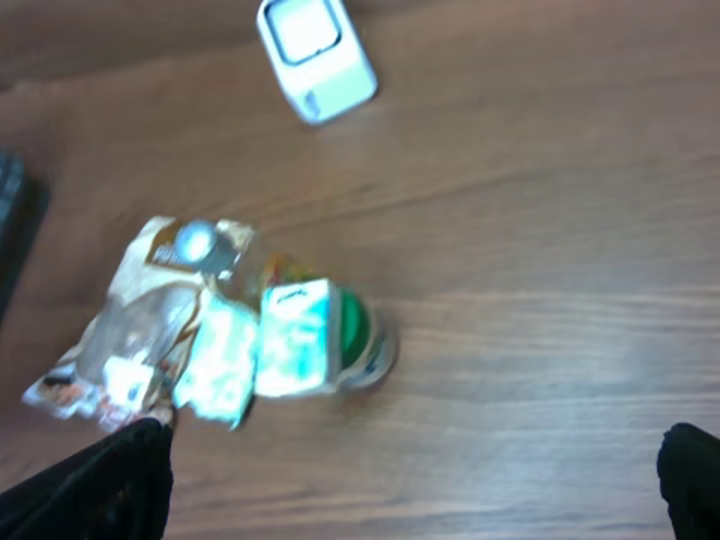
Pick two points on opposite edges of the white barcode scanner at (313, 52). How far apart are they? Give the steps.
Actual size ≈ 9.1 cm
Edges: (275, 70), (354, 34)
Apparent size = √((354 − 275)² + (70 − 34)²) = 87 px
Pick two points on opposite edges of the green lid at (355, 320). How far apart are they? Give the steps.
Actual size ≈ 4.7 cm
Edges: (355, 296), (355, 362)
Apparent size = 362 − 296 = 66 px
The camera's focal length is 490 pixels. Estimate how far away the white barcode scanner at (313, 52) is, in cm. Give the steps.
Depth = focal length × actual size / apparent size = 490 × 9.1 / 87 = 51.3 cm
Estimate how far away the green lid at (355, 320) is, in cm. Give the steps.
Depth = focal length × actual size / apparent size = 490 × 4.7 / 66 = 34.9 cm
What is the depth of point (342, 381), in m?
0.37
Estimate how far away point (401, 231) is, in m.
0.46
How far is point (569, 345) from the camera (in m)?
0.38
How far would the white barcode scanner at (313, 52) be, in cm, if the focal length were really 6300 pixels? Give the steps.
Depth = focal length × actual size / apparent size = 6300 × 9.1 / 87 = 659.0 cm
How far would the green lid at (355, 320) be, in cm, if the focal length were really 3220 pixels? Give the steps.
Depth = focal length × actual size / apparent size = 3220 × 4.7 / 66 = 229.3 cm
